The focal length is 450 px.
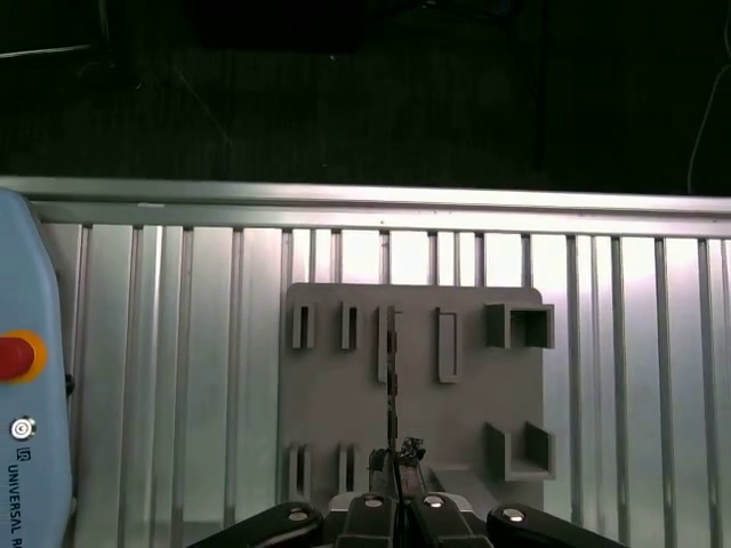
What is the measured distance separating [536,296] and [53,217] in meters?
0.389

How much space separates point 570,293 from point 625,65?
1159 mm

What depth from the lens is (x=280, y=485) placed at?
34.7 cm

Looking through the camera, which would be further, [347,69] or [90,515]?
[347,69]

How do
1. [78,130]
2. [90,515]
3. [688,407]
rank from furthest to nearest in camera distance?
[78,130] → [688,407] → [90,515]

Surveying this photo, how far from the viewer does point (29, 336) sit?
310 mm

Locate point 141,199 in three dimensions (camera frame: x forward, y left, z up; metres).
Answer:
(0.358, 0.179, 0.064)

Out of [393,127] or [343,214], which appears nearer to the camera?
[343,214]

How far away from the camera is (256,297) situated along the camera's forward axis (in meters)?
0.357

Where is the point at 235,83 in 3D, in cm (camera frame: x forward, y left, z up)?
(113.8, 32.9, 49.4)

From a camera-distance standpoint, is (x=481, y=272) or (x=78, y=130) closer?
(x=481, y=272)

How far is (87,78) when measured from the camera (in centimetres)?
111.3

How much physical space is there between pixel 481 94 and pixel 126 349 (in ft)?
3.605

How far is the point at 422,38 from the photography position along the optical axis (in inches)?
46.34

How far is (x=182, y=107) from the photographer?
1.126 metres

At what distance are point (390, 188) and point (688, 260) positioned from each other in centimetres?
26.4

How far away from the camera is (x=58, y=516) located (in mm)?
307

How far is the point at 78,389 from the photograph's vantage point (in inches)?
13.52

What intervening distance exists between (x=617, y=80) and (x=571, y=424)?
118.4 cm

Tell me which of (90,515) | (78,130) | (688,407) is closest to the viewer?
(90,515)

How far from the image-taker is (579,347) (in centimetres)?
37.2

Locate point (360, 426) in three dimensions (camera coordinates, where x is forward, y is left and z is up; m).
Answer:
(0.350, 0.004, -0.114)

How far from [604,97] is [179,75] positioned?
1.113m
